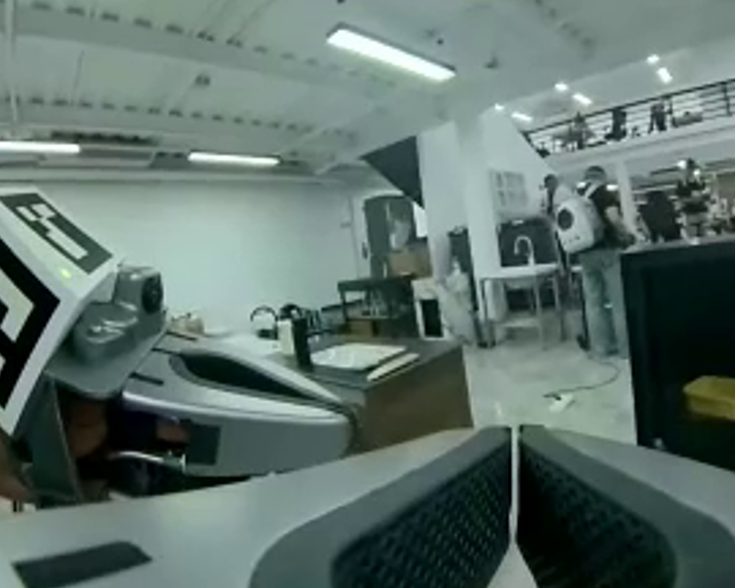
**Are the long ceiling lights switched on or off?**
on

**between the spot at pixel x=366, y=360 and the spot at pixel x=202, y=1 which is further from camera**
The spot at pixel x=202, y=1

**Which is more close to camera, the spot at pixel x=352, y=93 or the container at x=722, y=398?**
The container at x=722, y=398

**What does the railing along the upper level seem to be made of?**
metal

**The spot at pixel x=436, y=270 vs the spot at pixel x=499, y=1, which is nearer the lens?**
The spot at pixel x=499, y=1

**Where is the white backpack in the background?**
on a standing person's back

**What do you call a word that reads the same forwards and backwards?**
a palindrome

